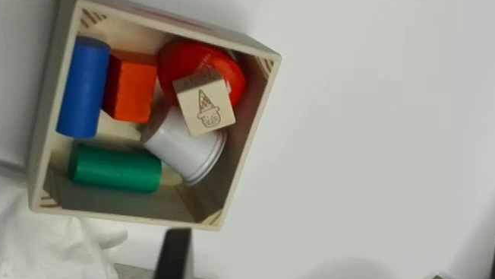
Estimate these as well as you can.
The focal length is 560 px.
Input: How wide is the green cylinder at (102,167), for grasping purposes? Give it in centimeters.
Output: Approx. 2.6 cm.
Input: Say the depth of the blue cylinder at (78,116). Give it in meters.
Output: Approx. 0.353 m.
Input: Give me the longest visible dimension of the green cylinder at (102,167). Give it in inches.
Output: Approx. 2.6 in.
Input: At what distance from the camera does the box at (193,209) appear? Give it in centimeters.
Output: Approx. 41.4 cm.
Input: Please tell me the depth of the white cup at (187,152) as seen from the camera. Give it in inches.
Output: Approx. 15.4 in.
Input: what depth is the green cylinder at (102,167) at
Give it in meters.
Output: Approx. 0.396 m.
